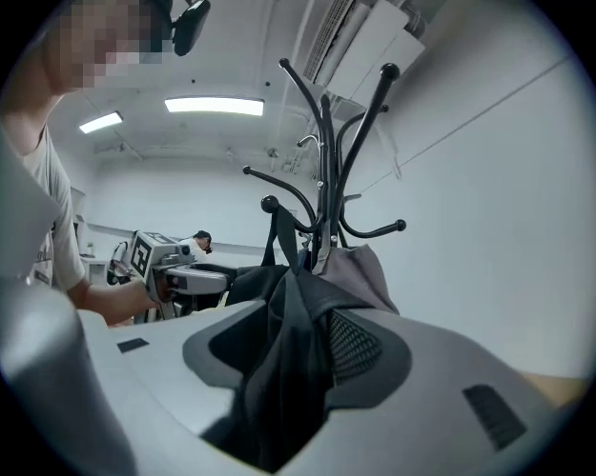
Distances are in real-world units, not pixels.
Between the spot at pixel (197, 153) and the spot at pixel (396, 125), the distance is 131 inches.
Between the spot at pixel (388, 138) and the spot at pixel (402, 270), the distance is 51 inches.
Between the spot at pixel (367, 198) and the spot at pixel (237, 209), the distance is 86 inches.
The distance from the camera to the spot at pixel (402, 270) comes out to 41 inches.
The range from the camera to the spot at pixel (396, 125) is 40 inches.
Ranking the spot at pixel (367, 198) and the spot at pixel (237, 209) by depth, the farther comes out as the spot at pixel (237, 209).
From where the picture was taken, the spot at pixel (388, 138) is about 45 inches away.
